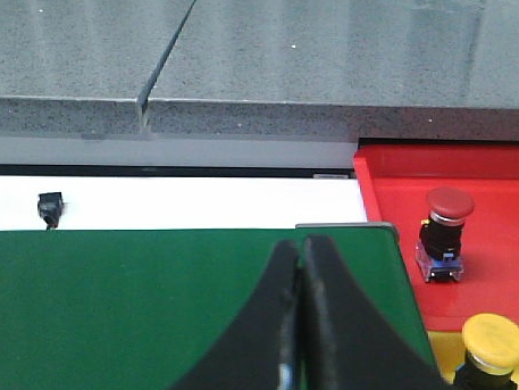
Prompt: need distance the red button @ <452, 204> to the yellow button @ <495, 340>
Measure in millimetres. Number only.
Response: 135

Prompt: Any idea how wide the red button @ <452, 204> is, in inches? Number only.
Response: 1.4

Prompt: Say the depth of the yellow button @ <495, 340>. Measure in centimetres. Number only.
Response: 33.3

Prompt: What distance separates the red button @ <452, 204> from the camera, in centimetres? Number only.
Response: 45.2

